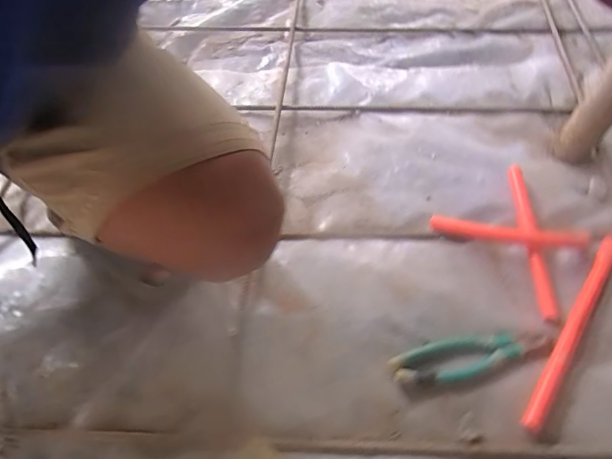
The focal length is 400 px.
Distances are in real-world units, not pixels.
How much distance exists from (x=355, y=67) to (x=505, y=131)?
35.8 centimetres

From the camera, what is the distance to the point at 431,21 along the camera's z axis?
102.1 cm

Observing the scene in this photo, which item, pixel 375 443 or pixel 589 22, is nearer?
pixel 375 443

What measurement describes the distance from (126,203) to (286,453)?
0.336 m

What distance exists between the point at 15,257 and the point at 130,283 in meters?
0.200

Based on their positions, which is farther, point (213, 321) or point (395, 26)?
point (395, 26)

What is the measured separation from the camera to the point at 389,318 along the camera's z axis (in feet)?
1.790

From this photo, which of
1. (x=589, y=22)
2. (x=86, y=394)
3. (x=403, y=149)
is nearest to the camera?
(x=86, y=394)

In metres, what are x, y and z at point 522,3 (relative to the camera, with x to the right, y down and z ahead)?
(0.573, -0.597, 1.064)

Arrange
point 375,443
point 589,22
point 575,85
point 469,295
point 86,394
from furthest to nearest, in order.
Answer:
point 589,22, point 575,85, point 469,295, point 86,394, point 375,443

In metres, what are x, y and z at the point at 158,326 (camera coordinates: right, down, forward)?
(-0.203, 0.134, 0.556)

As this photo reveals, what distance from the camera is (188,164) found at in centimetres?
27.2

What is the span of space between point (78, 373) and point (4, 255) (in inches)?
9.63

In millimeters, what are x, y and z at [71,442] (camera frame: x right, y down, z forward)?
(-281, 256, 484)

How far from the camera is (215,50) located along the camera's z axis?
0.984 meters

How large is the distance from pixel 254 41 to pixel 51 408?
0.873 m

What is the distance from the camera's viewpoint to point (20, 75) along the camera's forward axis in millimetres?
245

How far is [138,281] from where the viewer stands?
23.29 inches

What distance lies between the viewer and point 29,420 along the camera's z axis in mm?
502

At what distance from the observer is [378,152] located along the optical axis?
74.8 cm

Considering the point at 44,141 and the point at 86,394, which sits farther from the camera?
the point at 86,394

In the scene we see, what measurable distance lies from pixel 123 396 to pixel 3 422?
147mm

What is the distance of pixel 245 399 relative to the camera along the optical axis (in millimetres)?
491
